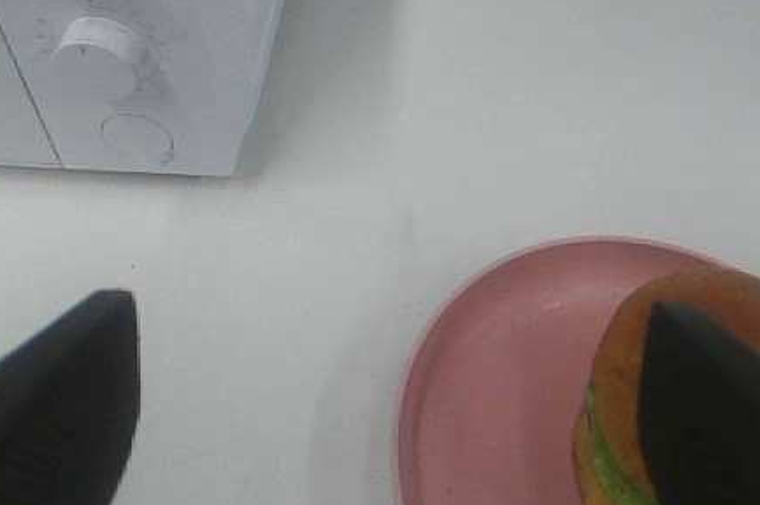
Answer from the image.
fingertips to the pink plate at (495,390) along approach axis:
8.8 inches
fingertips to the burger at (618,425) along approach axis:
6.0 inches
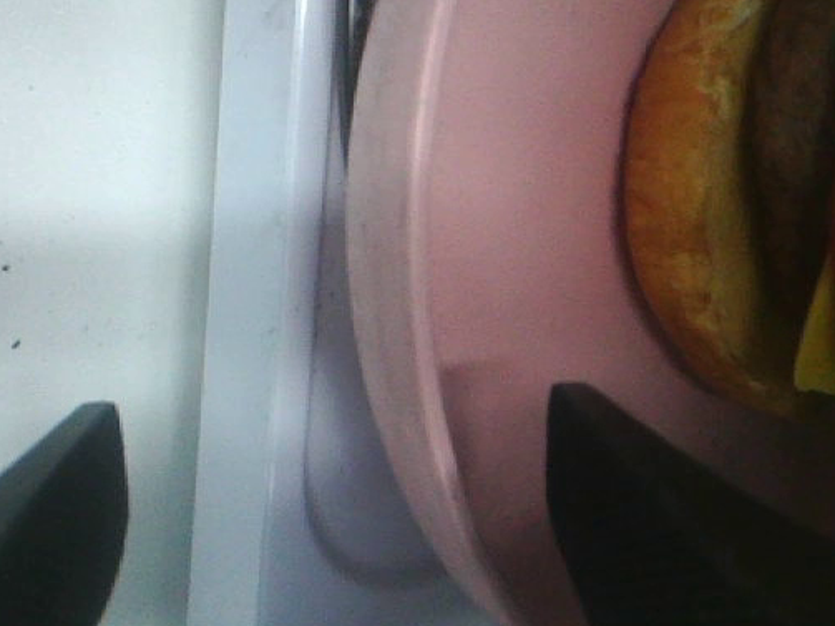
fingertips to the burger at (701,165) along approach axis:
2.2 inches
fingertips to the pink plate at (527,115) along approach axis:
2.2 inches
